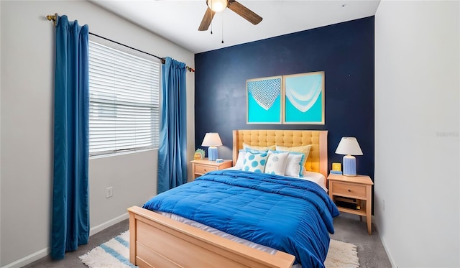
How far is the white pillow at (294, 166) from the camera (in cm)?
278.7
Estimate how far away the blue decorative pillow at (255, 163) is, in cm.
290.0
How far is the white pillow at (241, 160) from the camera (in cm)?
321.3
